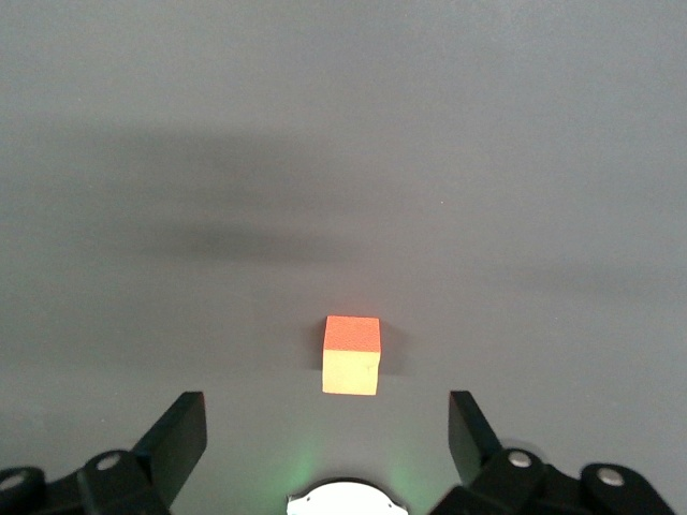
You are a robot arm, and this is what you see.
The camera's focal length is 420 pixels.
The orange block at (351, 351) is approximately 59 mm in width.
